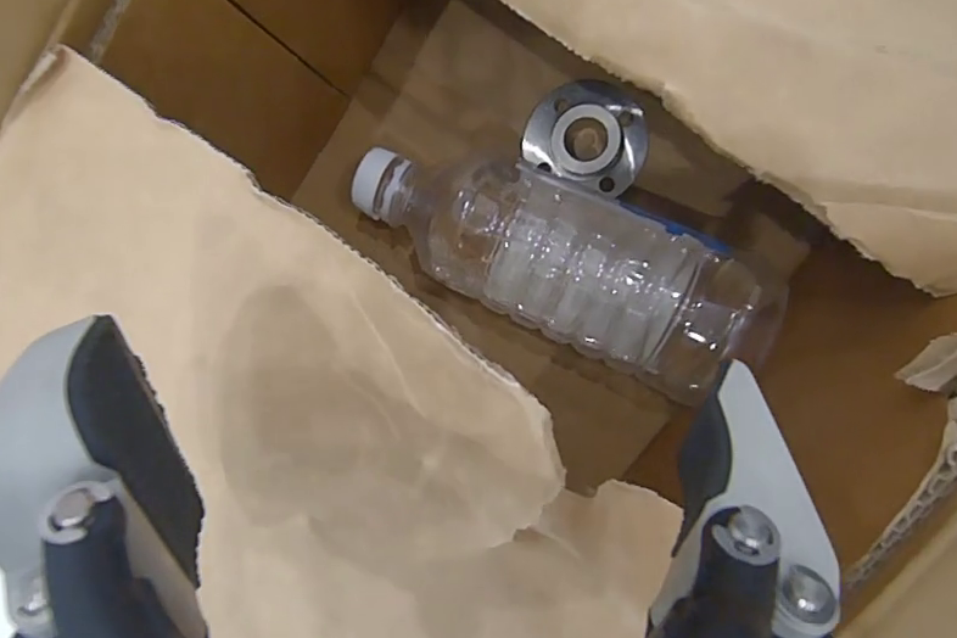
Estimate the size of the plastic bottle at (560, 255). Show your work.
Physical size ≈ 18.6 cm
Edge pixels: (363, 159), (764, 355)
Size in the image = √((764 - 363)² + (355 - 159)²) = 446 px
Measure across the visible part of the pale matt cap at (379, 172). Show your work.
Physical size ≈ 2.9 cm
Edge pixels: (361, 210), (391, 150)
Size in the image = √((391 - 361)² + (210 - 150)²) = 67 px
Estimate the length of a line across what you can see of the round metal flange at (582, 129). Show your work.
Physical size ≈ 5.3 cm
Edge pixels: (534, 110), (646, 155)
Size in the image = √((646 - 534)² + (155 - 110)²) = 121 px
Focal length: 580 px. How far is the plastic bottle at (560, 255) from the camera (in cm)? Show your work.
Depth = focal length · physical size / size in the image = 580 · 18.6 / 446 = 24.2 cm
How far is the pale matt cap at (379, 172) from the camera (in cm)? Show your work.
Depth = focal length · physical size / size in the image = 580 · 2.9 / 67 = 25.1 cm
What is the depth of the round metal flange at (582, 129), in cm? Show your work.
Depth = focal length · physical size / size in the image = 580 · 5.3 / 121 = 25.4 cm
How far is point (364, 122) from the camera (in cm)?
28.9
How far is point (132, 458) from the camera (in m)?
0.091
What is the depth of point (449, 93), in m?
0.280
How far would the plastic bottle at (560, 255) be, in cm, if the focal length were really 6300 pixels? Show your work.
Depth = focal length · physical size / size in the image = 6300 · 18.6 / 446 = 262.7 cm
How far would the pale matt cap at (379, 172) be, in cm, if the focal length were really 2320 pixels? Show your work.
Depth = focal length · physical size / size in the image = 2320 · 2.9 / 67 = 100.4 cm
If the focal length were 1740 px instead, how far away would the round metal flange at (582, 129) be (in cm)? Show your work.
Depth = focal length · physical size / size in the image = 1740 · 5.3 / 121 = 76.2 cm
